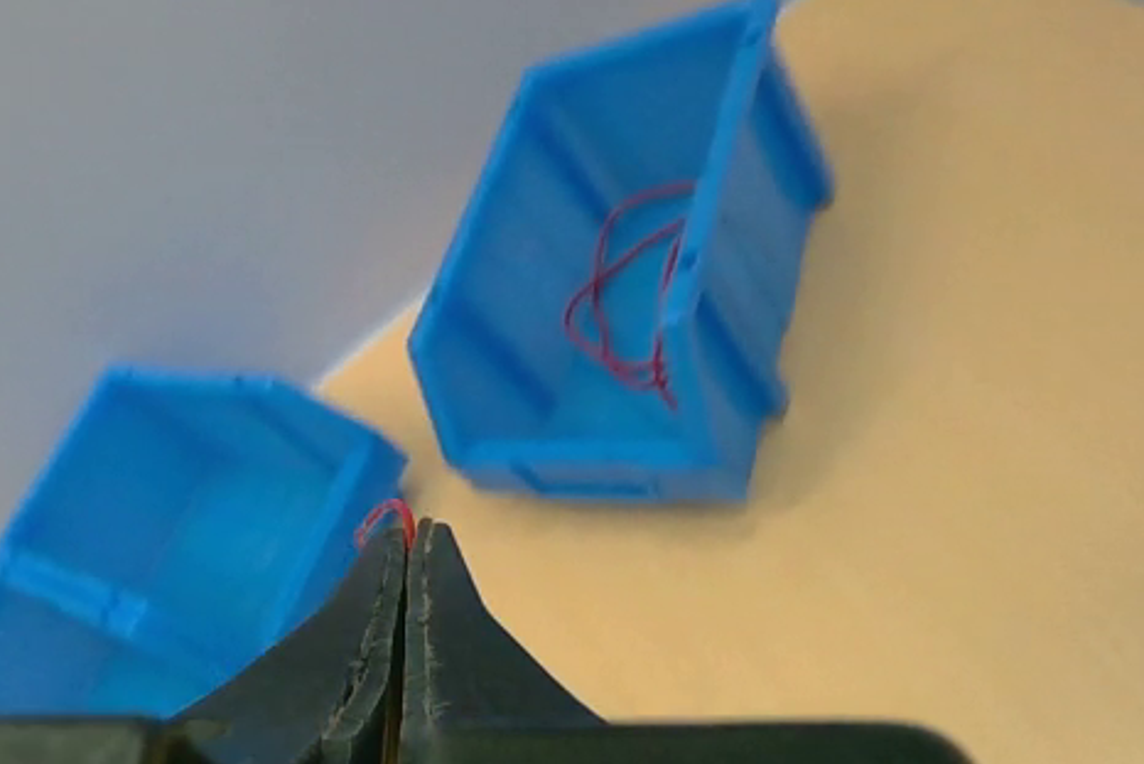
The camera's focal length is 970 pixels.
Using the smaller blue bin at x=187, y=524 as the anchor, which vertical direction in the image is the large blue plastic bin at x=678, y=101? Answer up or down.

up

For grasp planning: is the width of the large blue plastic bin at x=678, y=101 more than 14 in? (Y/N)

N

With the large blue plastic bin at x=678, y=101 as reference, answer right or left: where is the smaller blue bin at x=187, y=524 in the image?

left

